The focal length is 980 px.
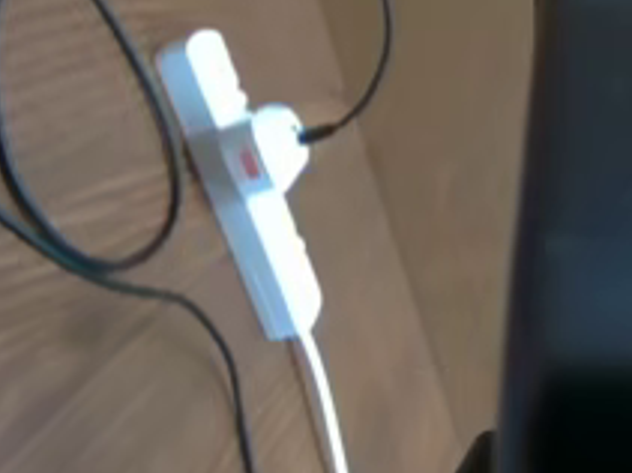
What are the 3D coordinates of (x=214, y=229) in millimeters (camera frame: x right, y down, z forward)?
(-60, -6, 644)

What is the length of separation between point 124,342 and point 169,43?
21.1 centimetres

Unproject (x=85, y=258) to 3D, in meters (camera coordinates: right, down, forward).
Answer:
(-0.106, 0.009, 0.510)

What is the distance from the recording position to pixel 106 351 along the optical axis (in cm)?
51.4

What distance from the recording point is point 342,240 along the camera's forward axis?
2.796 feet

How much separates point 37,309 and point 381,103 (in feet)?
1.830

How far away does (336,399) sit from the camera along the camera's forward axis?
29.90 inches

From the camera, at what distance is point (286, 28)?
85.4 centimetres

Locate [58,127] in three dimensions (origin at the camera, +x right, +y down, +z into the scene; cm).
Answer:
(-12.3, -5.6, 51.9)

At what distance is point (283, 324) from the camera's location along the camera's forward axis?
0.675 metres

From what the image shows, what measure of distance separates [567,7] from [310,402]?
0.647 metres

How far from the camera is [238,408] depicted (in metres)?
0.617

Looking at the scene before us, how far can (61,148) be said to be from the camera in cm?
51.8

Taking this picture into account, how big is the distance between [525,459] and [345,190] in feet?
2.752

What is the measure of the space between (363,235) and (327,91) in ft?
0.450

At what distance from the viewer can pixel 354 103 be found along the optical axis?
97.5 cm

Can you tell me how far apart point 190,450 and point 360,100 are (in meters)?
0.505

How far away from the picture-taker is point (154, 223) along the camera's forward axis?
22.90 inches
